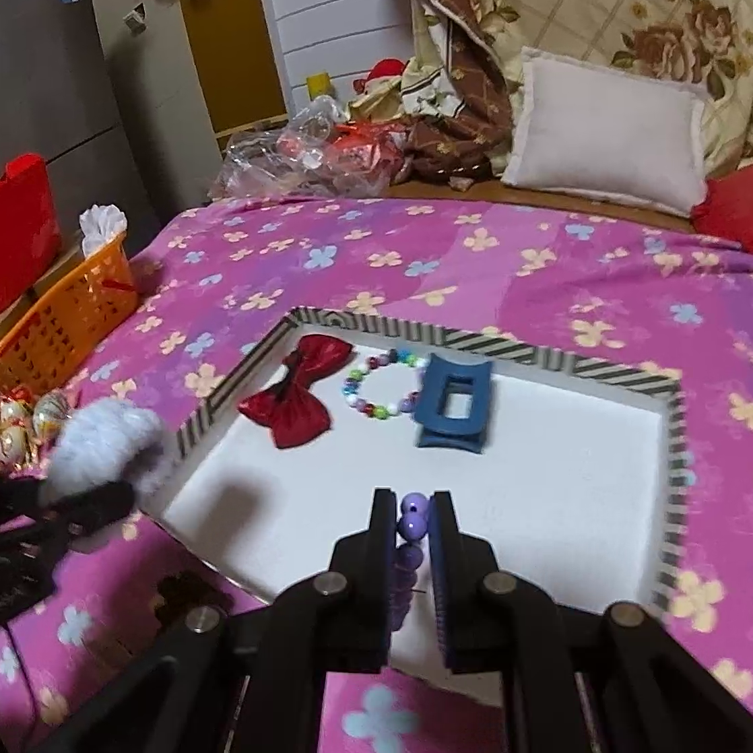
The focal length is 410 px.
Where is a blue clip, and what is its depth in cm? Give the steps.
Location: (444, 378)
Edge pixels: (417, 399), (489, 409)
Span in pixels = sqrt((489 - 417)^2 + (409 - 399)^2) = 73 px
Real span ≈ 4.7 cm
Distance from the camera = focal length * real span / span in pixels = 410 * 4.7 / 73 = 26.4 cm
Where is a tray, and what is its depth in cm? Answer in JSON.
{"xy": [575, 487], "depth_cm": 23.9}
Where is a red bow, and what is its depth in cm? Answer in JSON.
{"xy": [287, 408], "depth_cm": 30.2}
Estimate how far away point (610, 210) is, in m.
0.611
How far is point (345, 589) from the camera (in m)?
0.072
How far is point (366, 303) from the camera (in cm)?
41.5
